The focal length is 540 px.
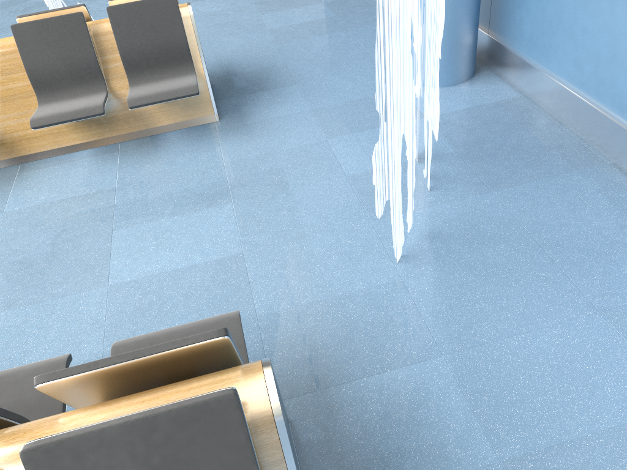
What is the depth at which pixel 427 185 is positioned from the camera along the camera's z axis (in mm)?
3250

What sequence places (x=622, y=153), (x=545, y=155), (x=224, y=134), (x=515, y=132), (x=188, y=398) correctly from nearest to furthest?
1. (x=188, y=398)
2. (x=622, y=153)
3. (x=545, y=155)
4. (x=515, y=132)
5. (x=224, y=134)

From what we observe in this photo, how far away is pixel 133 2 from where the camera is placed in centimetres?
382

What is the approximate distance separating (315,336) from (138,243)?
1.29 meters

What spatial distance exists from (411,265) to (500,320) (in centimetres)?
52

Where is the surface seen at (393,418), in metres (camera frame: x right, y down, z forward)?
(0.31, 0.72, 2.13)

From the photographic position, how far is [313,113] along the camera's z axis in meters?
4.14

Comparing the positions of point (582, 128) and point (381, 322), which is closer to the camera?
point (381, 322)

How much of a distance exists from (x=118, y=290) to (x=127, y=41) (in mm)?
1973

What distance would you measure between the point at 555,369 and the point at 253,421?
1.43 m

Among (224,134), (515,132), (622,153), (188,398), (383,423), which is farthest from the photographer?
(224,134)

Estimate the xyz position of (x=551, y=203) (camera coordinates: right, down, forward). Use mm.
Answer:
(1323, -175, 3013)

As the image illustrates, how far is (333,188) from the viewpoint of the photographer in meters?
3.36

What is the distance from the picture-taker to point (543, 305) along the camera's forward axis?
8.10 feet

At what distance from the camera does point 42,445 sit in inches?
47.1

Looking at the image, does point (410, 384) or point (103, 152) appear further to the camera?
point (103, 152)

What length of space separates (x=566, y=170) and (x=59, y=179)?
334 cm

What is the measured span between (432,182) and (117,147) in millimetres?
2354

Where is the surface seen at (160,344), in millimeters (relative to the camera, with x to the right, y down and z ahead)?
(-387, 279, 1377)

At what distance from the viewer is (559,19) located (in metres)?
3.44

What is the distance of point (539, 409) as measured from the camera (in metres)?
2.09

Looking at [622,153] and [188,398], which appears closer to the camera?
[188,398]

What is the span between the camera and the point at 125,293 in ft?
9.35
